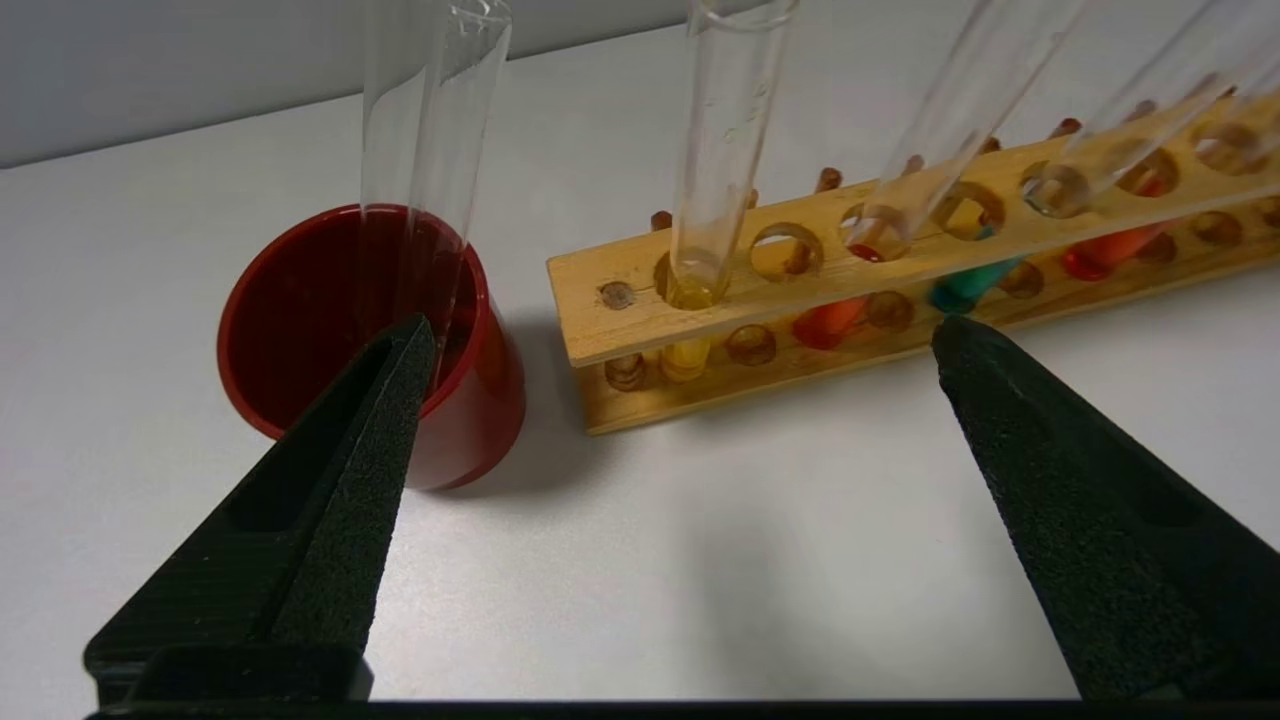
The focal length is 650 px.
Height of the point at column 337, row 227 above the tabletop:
0.088 m
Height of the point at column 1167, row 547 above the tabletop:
0.183 m
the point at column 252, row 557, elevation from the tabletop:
0.188 m
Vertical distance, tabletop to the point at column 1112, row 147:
0.092 m
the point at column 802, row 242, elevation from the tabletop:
0.088 m
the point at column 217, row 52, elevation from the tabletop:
0.038 m
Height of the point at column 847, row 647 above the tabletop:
0.000 m
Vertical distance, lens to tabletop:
0.260 m
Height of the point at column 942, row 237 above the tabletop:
0.087 m
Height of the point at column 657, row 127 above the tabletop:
0.000 m
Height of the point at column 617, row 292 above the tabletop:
0.089 m
